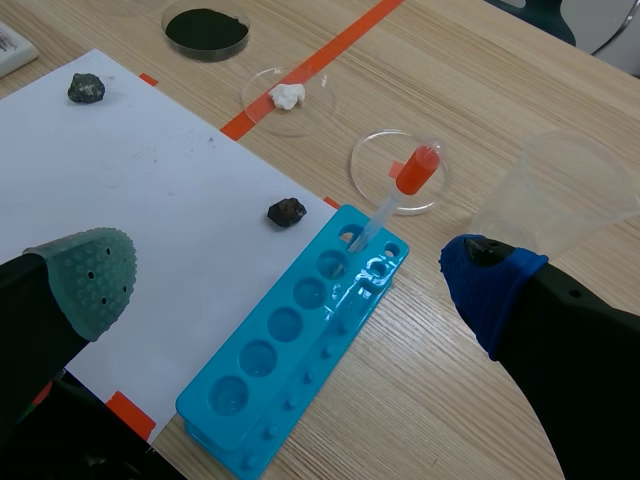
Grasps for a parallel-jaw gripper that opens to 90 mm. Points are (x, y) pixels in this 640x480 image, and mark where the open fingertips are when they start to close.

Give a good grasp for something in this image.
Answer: [[249, 108], [325, 92]]

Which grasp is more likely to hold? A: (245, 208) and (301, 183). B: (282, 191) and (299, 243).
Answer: B

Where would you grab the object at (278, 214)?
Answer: [[284, 197], [288, 239]]

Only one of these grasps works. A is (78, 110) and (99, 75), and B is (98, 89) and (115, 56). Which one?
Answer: A

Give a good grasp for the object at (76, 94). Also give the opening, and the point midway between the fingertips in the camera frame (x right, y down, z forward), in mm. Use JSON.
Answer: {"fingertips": [[81, 112], [97, 73]], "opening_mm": 48, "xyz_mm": [-210, -129, 342]}

